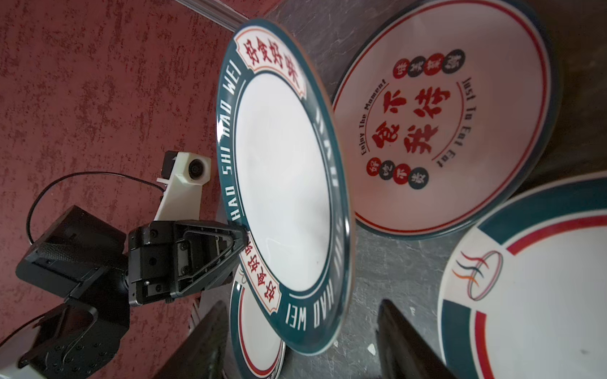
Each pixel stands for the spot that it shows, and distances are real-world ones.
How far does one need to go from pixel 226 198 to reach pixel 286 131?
0.394ft

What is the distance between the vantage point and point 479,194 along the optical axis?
0.166m

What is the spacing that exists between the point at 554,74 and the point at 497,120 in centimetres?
3.7

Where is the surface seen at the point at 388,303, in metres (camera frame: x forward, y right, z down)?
(0.092, 0.031, 0.039)

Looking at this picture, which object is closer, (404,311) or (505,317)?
(505,317)

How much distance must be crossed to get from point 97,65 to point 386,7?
592 millimetres

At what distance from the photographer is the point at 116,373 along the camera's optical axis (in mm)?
608

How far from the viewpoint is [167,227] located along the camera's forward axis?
23.0 cm

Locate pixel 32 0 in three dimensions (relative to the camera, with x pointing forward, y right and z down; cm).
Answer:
(43.5, -51.8, -33.8)

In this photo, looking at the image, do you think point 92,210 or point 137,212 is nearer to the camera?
point 92,210

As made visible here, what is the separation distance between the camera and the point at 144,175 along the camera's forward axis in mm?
583

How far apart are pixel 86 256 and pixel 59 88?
0.448m

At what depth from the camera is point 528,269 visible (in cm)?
15.2

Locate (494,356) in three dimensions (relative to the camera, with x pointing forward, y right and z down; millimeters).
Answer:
(160, 121, 99)

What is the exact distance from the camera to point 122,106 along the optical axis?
1.767ft

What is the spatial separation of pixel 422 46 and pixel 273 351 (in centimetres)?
39.8

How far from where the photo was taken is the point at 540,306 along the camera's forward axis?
0.147 metres

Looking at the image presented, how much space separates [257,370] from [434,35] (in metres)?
0.456

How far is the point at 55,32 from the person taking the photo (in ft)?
1.508

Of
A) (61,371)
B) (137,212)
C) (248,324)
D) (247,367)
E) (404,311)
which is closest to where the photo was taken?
(404,311)

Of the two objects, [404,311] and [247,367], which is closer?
[404,311]

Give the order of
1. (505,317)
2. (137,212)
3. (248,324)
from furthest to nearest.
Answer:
(137,212) → (248,324) → (505,317)

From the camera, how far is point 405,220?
8.23 inches
